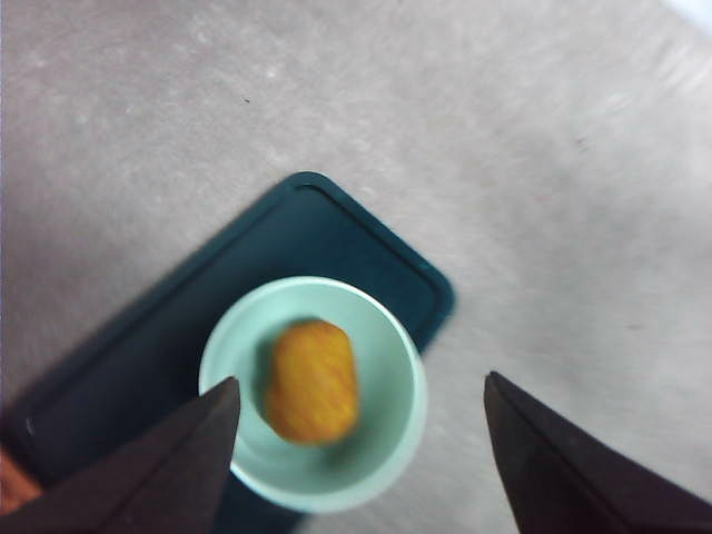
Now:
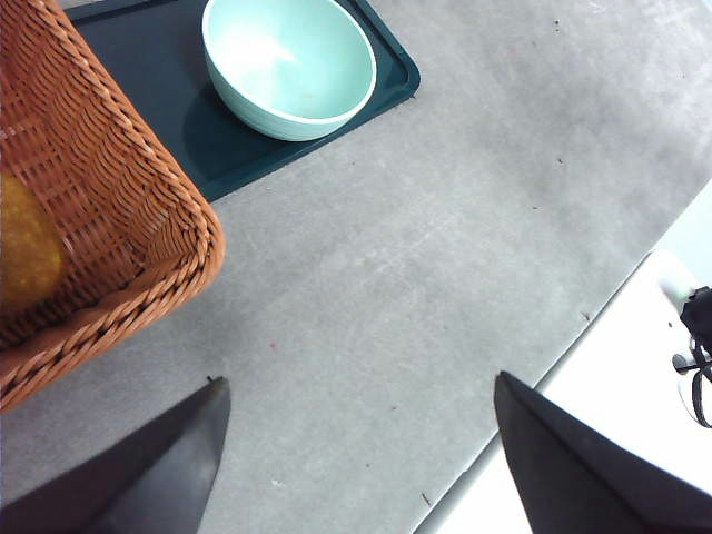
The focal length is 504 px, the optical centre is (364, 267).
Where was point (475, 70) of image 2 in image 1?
[510, 246]
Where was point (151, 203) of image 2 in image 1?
out of view
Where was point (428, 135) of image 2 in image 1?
[480, 360]
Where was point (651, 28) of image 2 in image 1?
[681, 101]
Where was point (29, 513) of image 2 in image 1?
on the gripper
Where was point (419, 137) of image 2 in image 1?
[471, 368]
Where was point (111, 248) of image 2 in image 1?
out of view
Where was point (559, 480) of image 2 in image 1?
on the gripper
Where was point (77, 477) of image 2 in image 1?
on the gripper
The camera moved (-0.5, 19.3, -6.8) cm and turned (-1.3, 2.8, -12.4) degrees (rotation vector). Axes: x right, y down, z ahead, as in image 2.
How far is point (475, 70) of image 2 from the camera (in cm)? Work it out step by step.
Match in image 1: (510, 246)
Lens distortion: small
With the camera's turn undone = (510, 246) rotated by (1.3, -2.8, 12.4) degrees = (486, 264)
Shift in y = 264 - 70 = 194 px
Pixels from centre = 264 - 267 = -3 px
Depth = (focal length · move down - pixels from centre · move ahead) / shift = (504 · 19.3 - (-3) · (-6.8)) / 194 = (9727.2 - 20.4) / 194 = 9706.8 / 194 = 50.0 cm
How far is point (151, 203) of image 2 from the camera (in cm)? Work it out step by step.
Match in image 1: out of view, so can't triangulate
Depth by eye ≈ 28.1 cm
